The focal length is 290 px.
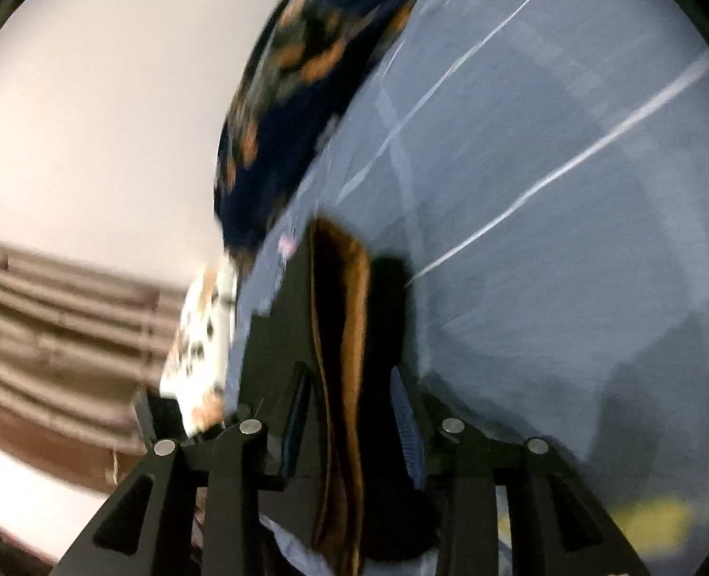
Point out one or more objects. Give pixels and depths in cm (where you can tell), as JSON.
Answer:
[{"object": "blanket", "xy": [293, 92], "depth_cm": 30.4}, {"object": "pants", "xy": [340, 353]}]

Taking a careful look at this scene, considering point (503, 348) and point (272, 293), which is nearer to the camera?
point (503, 348)

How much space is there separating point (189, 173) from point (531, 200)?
75.6 centimetres

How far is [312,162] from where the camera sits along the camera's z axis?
400 mm

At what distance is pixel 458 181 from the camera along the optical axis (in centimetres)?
13.8

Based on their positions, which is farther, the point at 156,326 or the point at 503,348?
the point at 156,326

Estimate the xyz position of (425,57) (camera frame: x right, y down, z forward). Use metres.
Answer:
(0.061, -0.193, 0.182)

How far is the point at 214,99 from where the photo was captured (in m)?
0.451

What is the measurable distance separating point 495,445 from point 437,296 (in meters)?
0.082

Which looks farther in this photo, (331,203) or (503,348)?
(331,203)

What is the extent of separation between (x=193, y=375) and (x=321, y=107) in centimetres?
76.2

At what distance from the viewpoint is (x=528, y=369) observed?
0.087m

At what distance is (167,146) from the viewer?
0.531 meters

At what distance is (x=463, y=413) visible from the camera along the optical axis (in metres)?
0.107

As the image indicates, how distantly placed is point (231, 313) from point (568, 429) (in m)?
0.802

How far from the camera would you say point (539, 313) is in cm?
8.9

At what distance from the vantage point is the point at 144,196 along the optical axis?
0.651 metres

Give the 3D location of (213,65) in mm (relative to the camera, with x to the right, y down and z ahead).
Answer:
(-262, -423, 383)
